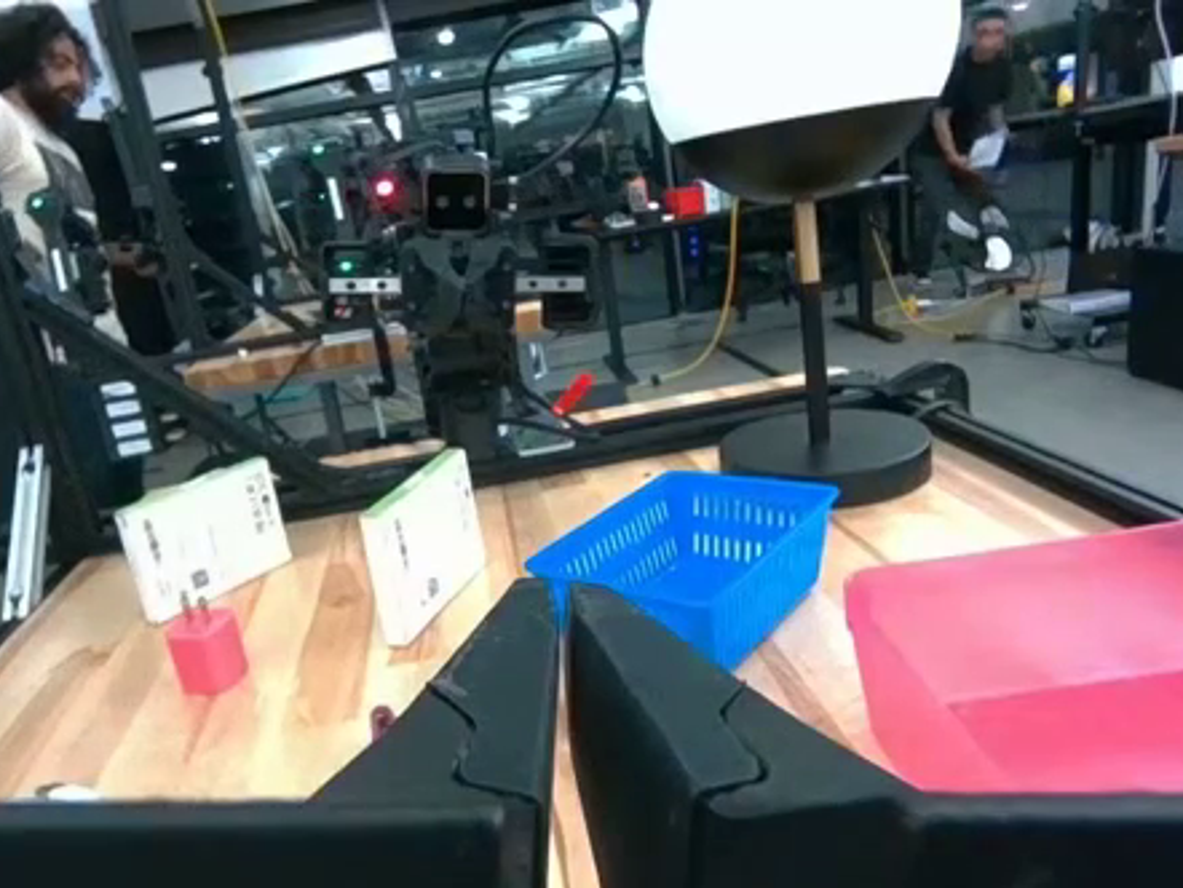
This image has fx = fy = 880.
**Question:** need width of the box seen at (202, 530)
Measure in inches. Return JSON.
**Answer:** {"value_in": 4.5}

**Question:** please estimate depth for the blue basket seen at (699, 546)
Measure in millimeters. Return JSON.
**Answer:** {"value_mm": 545}

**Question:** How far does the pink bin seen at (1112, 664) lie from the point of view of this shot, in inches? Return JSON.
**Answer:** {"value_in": 14.8}

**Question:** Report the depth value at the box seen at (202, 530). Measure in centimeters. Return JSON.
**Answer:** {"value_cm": 61.9}

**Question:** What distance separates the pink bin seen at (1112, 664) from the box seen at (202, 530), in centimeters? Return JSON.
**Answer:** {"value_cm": 53.6}

